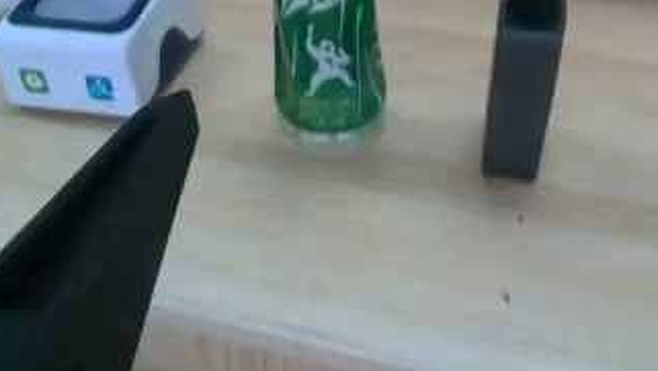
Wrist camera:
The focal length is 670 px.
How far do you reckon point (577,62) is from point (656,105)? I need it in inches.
Around 2.7 in, point to point.
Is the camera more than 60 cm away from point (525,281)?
nope
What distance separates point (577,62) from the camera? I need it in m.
0.477 m or so.
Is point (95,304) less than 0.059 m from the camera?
nope
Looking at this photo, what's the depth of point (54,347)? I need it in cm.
Roughly 7.7 cm from the viewpoint.
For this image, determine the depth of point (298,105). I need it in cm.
It's 40.0 cm away.
